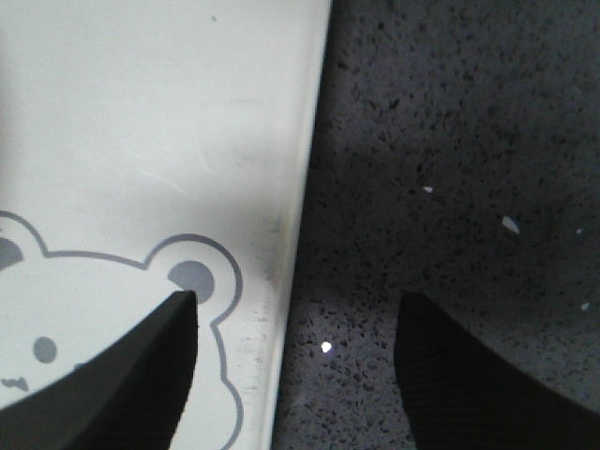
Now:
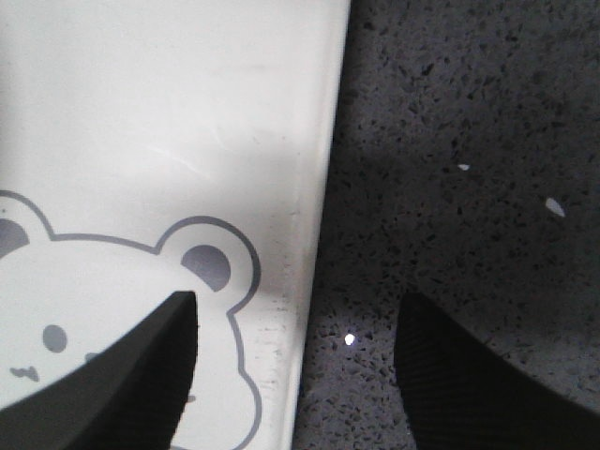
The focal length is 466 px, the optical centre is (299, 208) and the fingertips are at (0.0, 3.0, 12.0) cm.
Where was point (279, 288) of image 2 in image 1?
[260, 299]
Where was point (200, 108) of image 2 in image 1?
[189, 136]
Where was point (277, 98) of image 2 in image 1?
[259, 127]
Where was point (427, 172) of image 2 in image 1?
[396, 193]
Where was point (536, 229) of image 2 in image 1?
[494, 244]
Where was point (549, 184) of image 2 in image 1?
[505, 204]
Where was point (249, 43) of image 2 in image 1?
[236, 79]
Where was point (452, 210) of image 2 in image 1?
[418, 227]
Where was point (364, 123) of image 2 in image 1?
[338, 150]
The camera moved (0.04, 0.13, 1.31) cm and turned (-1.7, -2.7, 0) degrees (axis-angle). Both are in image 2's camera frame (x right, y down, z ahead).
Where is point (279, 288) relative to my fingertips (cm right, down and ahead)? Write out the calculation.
Same point in image 1: (260, 299)
Lens distortion: small
Without the rotation = (260, 299) rotated by (1.7, 2.7, 0) degrees = (282, 284)
Parallax in y = 284 - 288 = -4 px, too small to triangulate
Depth by eye: about 14.3 cm
Right of the camera = (x - centre x) * depth / focal length = (279 - 299) * 14.3 / 466 = -0.6 cm
Down from the camera = (y - centre y) * depth / focal length = (288 - 208) * 14.3 / 466 = 2.5 cm
From the fingertips = (right, down, depth) - fingertips = (-0.6, 2.5, 14.3) - (0.0, 3.0, 12.0) = (-0.6, -0.5, 2.3) cm
Between the fingers? no
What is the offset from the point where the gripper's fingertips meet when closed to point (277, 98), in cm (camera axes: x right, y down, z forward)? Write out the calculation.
Same point in image 1: (259, 127)
Lens distortion: small
Without the rotation = (259, 127) rotated by (1.7, 2.7, 0) degrees = (281, 113)
Parallax in y = 113 - 98 = 15 px
Pixels from centre = 113 - 208 = -95 px
Depth = (focal length * move down - pixels from centre * move ahead) / parallax = (466 * 0.13 - (-95) * 1.31) / 15 = (60.58 - (-124.45)) / 15 = 185.03 / 15 = 12.3 cm
Right of the camera = (x - centre x) * depth / focal length = (277 - 299) * 12.3 / 466 = -0.6 cm
Down from the camera = (y - centre y) * depth / focal length = (98 - 208) * 12.3 / 466 = -2.9 cm
From the fingertips = (right, down, depth) - fingertips = (-0.6, -2.9, 12.3) - (0.0, 3.0, 12.0) = (-0.6, -5.9, 0.3) cm
Between the fingers? no
